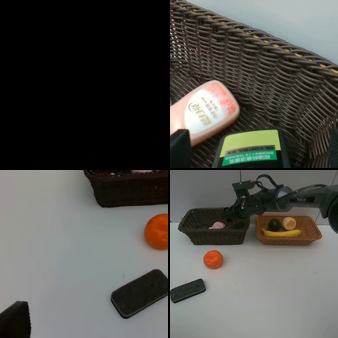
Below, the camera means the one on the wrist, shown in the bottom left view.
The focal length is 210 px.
### Is the orange @ (163, 231) less than 20 cm from the gripper's fingertips? Write 1 for yes and 0 for no.
0

### From the wrist camera, does the eraser @ (141, 293) show up left or right of the gripper?
right

### How far forward until the jaws are level with the eraser @ (141, 293)?
21.9 cm

